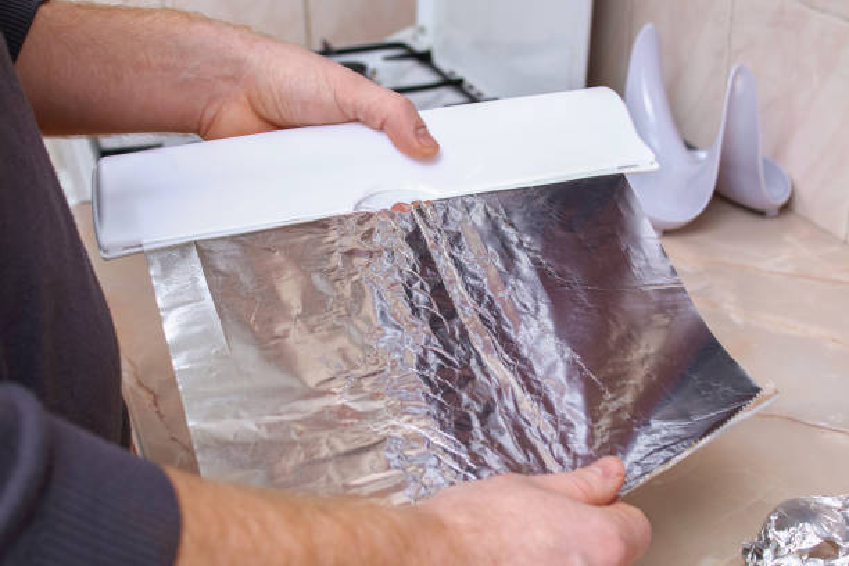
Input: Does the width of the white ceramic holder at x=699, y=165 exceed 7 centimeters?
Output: yes
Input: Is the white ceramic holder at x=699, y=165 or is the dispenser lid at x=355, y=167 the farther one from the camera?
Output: The white ceramic holder, by depth.
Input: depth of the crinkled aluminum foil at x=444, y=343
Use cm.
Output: It's about 68.6 centimeters away.
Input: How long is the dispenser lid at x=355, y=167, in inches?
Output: Approximately 13.4 inches.
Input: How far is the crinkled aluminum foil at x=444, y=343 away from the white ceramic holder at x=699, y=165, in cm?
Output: Best guess: 32.8 centimeters.
